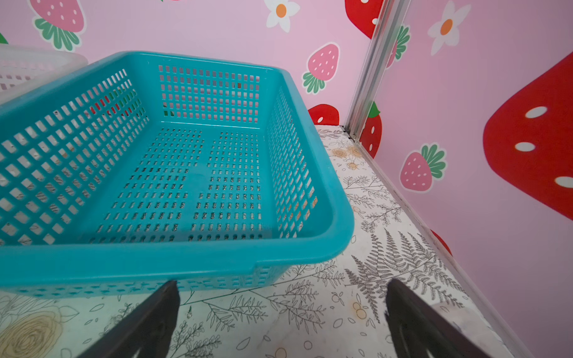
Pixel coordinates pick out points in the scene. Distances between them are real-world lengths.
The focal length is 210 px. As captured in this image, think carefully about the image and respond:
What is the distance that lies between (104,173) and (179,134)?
5.23 inches

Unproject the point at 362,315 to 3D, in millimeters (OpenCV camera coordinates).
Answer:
(68, 113, 193)

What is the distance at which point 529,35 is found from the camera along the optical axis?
0.712 ft

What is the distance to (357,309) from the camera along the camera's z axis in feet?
0.644

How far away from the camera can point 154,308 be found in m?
0.078

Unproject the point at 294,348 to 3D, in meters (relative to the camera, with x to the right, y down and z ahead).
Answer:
(0.006, 0.123, 0.168)

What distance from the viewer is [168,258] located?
9.6 centimetres

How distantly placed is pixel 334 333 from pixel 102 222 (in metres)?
0.245

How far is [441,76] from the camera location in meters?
0.312

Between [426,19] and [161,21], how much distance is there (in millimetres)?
432

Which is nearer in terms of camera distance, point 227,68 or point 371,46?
point 227,68

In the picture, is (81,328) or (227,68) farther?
(227,68)

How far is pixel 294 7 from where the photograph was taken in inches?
14.38

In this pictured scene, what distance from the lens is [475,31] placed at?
265mm

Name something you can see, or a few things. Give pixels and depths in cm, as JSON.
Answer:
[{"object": "blue basket", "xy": [148, 269], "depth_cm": 9.2}]

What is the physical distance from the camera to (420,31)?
344 mm

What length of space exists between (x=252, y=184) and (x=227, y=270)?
198 mm

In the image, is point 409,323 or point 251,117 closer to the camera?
point 409,323
